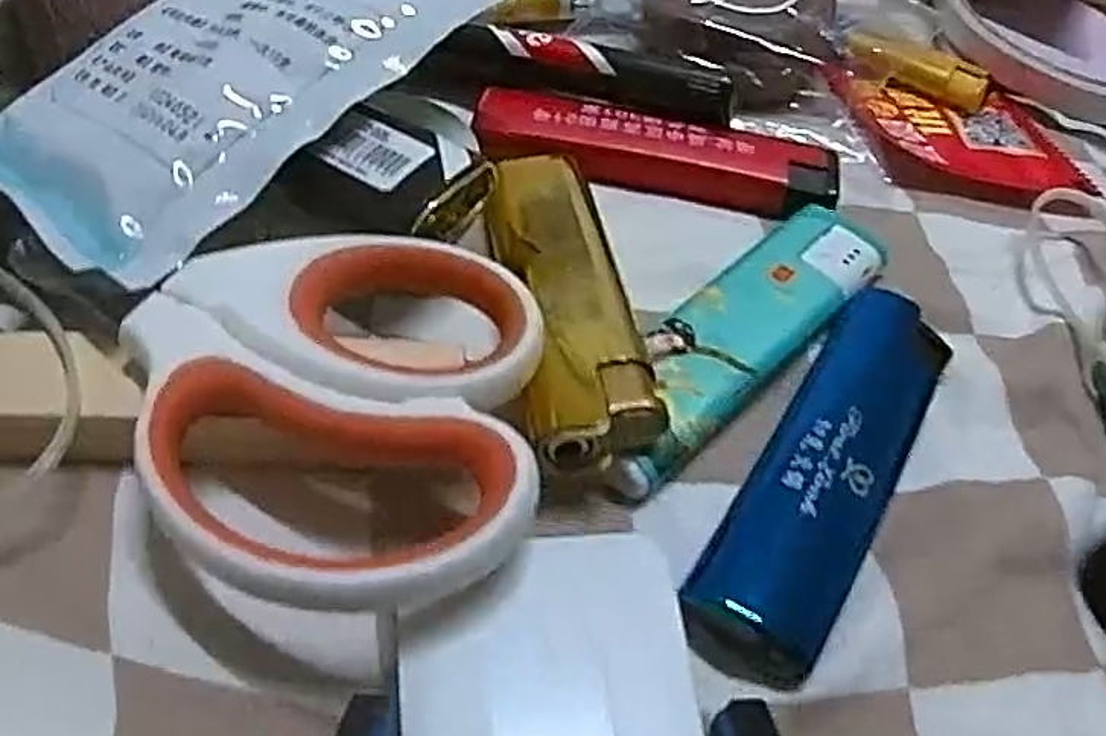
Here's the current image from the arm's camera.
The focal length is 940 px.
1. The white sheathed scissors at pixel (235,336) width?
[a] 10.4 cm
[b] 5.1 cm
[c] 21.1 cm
[b] 5.1 cm
